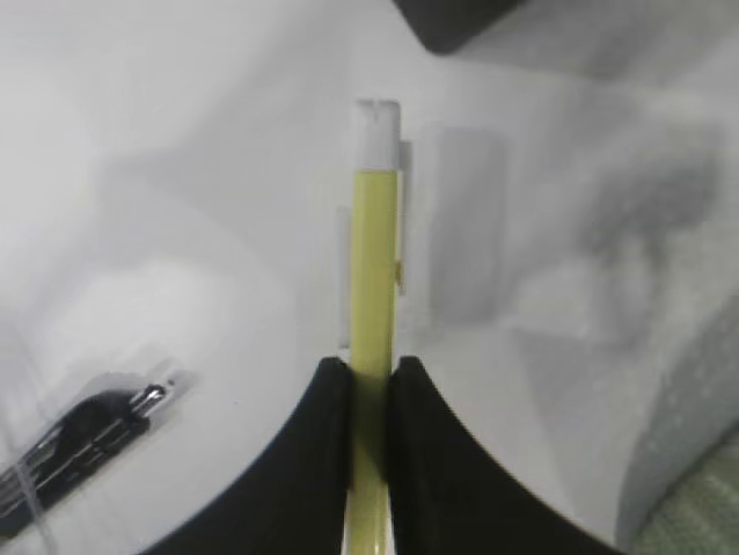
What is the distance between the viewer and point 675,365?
0.524 feet

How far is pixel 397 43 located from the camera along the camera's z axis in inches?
5.20

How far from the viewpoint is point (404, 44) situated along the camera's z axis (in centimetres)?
13.2

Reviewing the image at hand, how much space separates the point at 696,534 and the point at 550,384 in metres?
0.049

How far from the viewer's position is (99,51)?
0.127 meters

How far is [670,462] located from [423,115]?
0.122 meters

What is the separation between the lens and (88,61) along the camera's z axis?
0.127m

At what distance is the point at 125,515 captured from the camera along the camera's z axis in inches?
6.08

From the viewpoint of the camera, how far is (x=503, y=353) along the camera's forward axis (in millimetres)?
154

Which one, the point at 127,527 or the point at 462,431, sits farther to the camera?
the point at 127,527

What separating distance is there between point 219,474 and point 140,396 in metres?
0.031

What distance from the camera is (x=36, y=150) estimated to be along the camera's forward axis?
0.131 meters

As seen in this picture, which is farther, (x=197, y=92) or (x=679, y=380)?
(x=679, y=380)

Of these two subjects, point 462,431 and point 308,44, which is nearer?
point 462,431

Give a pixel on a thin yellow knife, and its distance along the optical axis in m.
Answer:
[374, 289], 0.102 m

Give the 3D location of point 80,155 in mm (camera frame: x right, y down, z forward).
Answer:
(-67, -28, 132)

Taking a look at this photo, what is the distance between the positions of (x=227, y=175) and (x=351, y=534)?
0.273 feet

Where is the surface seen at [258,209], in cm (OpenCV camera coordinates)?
(-2.7, -1.7, 13.9)
